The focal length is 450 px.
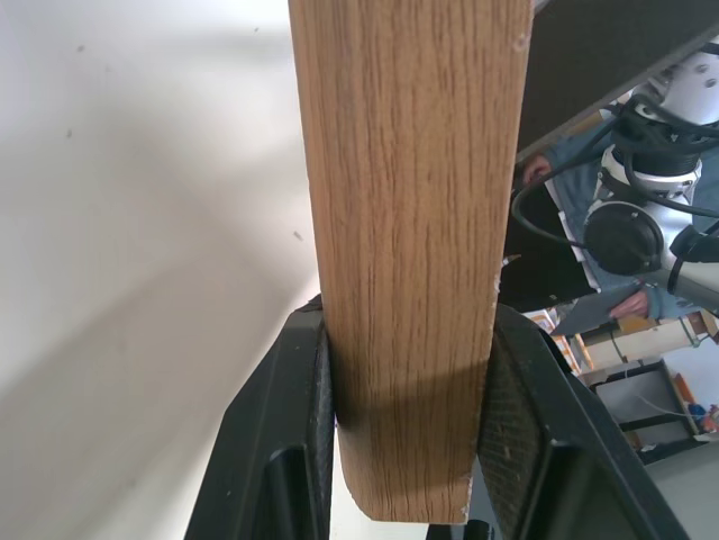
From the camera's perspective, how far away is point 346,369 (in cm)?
7.6

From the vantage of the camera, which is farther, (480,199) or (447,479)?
(447,479)

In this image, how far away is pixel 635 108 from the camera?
298 millimetres

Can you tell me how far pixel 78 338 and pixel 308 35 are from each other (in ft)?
0.364

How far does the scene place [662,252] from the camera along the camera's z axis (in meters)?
0.346

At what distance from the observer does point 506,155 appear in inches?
2.43

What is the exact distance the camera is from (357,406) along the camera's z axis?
7.9cm

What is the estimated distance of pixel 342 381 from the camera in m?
0.079

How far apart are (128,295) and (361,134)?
0.116 meters

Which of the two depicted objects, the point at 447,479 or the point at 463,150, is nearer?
the point at 463,150

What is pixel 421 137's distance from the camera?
0.200 feet

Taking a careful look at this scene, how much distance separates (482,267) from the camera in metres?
0.067

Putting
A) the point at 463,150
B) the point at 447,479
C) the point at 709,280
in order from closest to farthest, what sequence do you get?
1. the point at 463,150
2. the point at 447,479
3. the point at 709,280

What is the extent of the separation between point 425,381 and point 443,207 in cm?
3.0

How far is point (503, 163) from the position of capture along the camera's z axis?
6.2 centimetres

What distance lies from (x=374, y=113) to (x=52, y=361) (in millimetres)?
112

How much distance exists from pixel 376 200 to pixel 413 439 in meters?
0.045

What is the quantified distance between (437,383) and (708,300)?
363mm

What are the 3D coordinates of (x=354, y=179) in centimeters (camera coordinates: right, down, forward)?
(-0.1, -1.3, 6.4)

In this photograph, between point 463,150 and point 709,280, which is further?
point 709,280

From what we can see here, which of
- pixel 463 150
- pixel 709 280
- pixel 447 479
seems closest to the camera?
pixel 463 150

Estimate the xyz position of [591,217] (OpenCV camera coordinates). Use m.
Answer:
(0.192, -0.045, 0.364)

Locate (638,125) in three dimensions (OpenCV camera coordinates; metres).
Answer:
(0.193, -0.101, 0.302)
